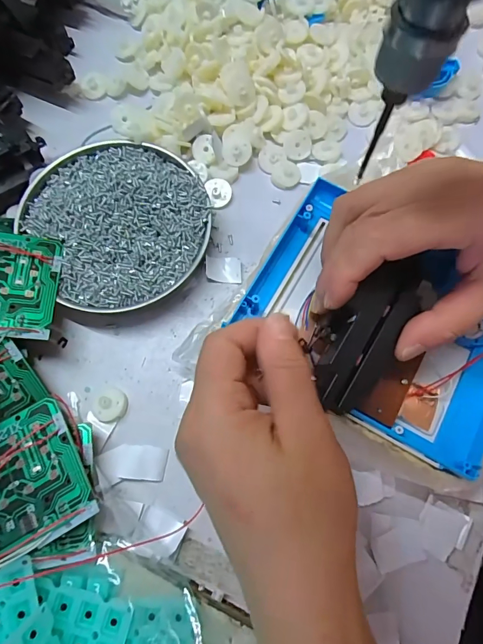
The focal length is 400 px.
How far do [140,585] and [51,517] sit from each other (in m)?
0.063

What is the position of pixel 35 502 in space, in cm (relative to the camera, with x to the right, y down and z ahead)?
(-11.1, 9.7, 21.5)

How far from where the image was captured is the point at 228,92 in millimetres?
320

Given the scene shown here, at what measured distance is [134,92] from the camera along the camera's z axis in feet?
1.135

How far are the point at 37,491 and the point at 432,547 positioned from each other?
233 mm

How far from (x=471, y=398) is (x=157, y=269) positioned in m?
0.222

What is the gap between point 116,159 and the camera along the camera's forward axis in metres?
0.301

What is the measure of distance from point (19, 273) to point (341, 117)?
0.281 metres

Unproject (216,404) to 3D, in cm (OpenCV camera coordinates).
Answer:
(-1.0, 3.4, 16.3)

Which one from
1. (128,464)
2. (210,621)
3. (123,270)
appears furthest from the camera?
(123,270)

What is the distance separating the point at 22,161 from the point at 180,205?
12.8cm

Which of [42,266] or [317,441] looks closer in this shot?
[317,441]

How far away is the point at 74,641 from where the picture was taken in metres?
0.205

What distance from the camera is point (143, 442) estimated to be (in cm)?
25.9

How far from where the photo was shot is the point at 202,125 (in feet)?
1.052

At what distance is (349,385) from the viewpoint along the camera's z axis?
204 millimetres

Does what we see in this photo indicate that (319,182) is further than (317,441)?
Yes

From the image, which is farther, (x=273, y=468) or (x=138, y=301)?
(x=138, y=301)

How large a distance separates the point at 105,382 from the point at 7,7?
0.989ft

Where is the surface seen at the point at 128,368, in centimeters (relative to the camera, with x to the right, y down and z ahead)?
(-7.9, 3.3, 27.8)

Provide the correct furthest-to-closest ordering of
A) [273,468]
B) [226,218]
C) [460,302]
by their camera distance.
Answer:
[226,218]
[460,302]
[273,468]

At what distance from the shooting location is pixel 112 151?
1.000ft

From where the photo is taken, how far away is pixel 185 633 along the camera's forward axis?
0.677ft
